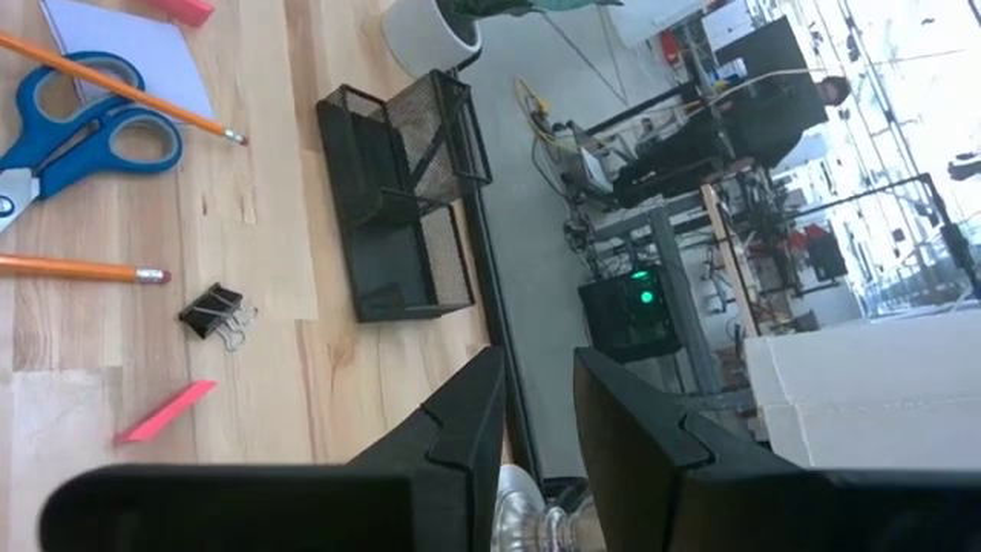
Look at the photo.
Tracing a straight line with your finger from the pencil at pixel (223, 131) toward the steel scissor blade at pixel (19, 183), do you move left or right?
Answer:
left
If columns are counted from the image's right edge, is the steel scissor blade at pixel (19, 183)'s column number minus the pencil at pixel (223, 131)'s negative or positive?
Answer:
positive
